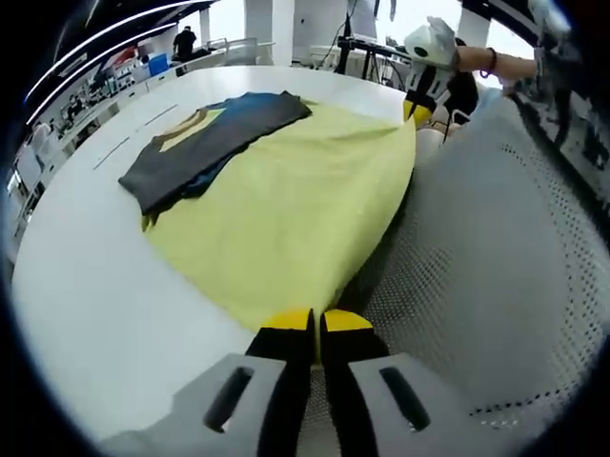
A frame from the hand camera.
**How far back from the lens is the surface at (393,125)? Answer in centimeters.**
31.2 centimeters.

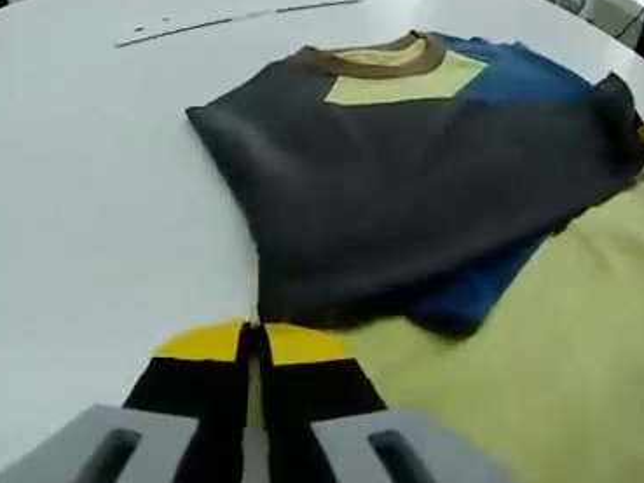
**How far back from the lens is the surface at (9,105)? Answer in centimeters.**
23.6 centimeters.

